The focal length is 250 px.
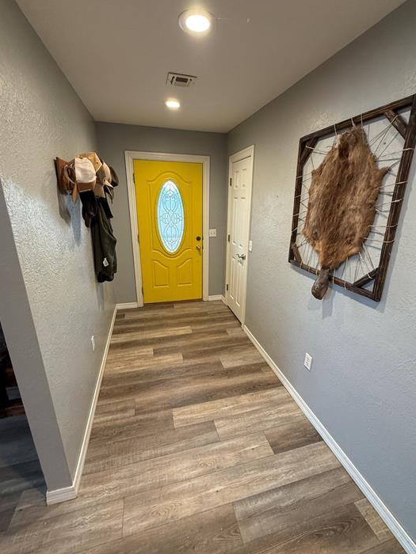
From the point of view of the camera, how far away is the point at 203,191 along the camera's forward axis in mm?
3426

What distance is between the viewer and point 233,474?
146cm

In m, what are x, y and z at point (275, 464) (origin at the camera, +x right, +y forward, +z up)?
(0.42, 1.51, -1.16)

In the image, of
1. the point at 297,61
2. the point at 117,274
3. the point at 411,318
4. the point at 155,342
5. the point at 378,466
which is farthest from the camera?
the point at 117,274

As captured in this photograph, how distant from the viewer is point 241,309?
10.2 feet

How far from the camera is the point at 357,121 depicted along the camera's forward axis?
127 cm

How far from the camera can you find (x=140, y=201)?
328 cm

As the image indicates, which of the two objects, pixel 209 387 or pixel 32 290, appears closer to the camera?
pixel 32 290

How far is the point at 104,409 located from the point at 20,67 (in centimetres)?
209

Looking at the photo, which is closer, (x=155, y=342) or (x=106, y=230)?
(x=106, y=230)

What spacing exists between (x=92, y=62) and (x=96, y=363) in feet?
7.05

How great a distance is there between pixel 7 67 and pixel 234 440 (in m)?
2.25

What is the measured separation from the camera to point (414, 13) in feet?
3.27

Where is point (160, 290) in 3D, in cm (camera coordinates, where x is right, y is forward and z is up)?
(-71, 373, -21)

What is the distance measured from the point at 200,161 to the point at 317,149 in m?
2.02

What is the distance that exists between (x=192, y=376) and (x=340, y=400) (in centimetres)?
123

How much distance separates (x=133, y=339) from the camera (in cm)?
285

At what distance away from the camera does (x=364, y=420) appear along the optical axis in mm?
1344

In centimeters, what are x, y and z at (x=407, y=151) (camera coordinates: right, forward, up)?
(85, 104, 54)

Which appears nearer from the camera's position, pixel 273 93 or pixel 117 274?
pixel 273 93

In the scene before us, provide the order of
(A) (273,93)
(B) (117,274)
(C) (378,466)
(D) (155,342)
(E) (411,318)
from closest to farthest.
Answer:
(E) (411,318) < (C) (378,466) < (A) (273,93) < (D) (155,342) < (B) (117,274)

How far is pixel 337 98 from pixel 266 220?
1.05 m

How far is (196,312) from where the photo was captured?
11.6ft
